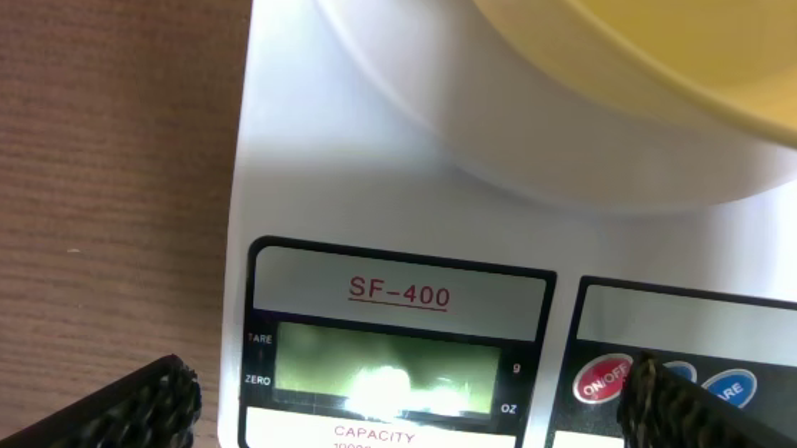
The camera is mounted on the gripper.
Tell me how to nudge the arm so it's aiming right at the scale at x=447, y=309. Report lengths in m. Positive means right and down.

0.008, -0.010

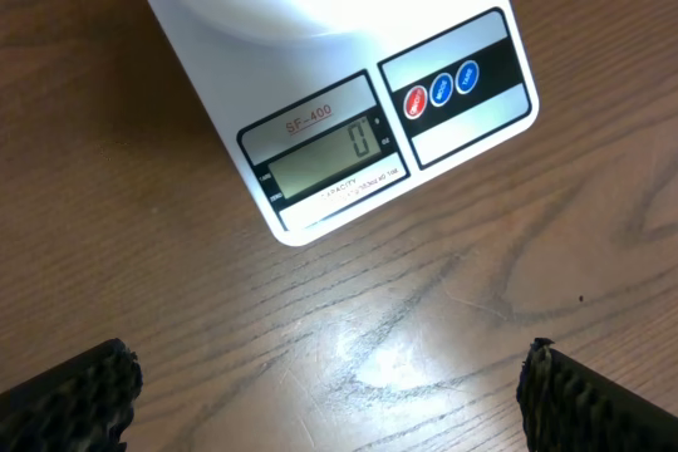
Tell me how to nudge the arm so it's aiming right at the white digital scale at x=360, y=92. Report lengths in m. Count right and down as positive.

0.013, -0.045

